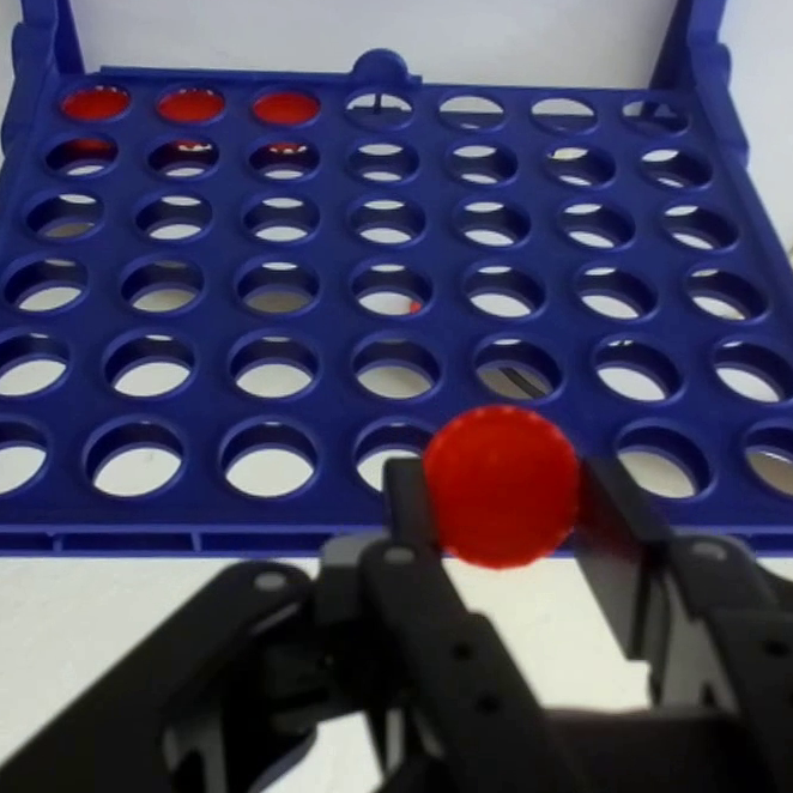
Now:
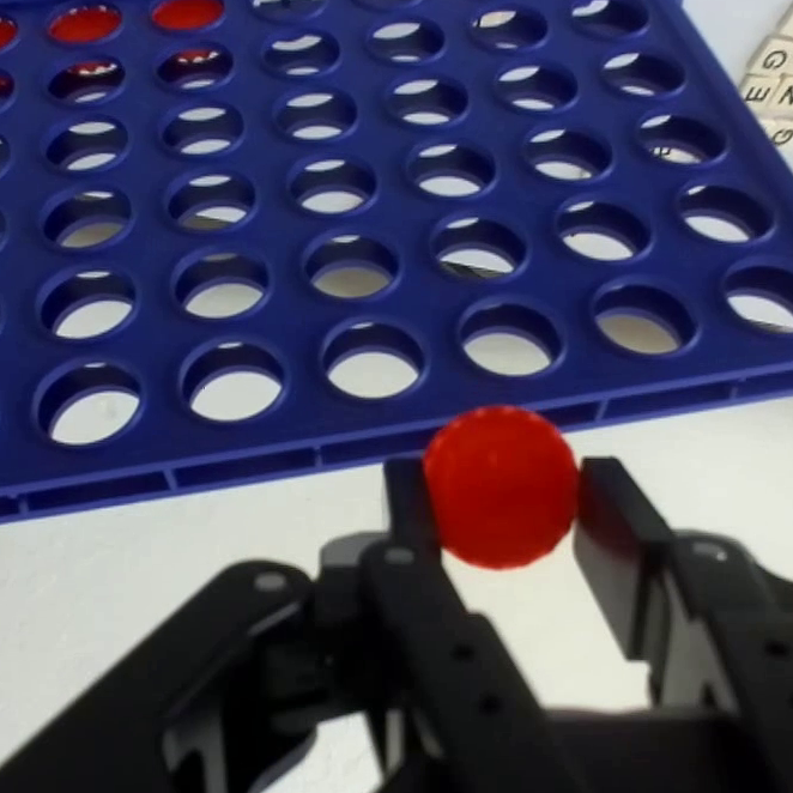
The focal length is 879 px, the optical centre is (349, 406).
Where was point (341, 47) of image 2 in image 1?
[421, 159]
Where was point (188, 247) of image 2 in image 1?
[250, 326]
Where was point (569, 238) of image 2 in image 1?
[604, 373]
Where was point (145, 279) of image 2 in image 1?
[205, 350]
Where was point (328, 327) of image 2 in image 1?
[366, 421]
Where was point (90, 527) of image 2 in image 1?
[110, 564]
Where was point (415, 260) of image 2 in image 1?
[456, 370]
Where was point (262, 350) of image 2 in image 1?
[301, 433]
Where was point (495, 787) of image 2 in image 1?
on the gripper
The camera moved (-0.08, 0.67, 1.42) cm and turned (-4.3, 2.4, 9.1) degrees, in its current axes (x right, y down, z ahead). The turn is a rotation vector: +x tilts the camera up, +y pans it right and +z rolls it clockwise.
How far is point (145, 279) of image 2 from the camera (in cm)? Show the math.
Match in image 1: (205, 350)
Lens distortion: small
Without the rotation = (205, 350) rotated by (4.3, -2.4, -9.1) degrees = (153, 310)
Parallax in y = 310 - 279 = 31 px
Pixels from centre = 310 - 406 = -96 px
Depth = (focal length · move down - pixels from centre · move ahead) / parallax = (879 · 0.67 - (-96) · 1.42) / 31 = (588.93 - (-136.32)) / 31 = 725.25 / 31 = 23.4 cm
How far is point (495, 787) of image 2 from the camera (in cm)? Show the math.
Match in image 1: it moves with the camera, so can't triangulate
Depth ≈ 7.5 cm
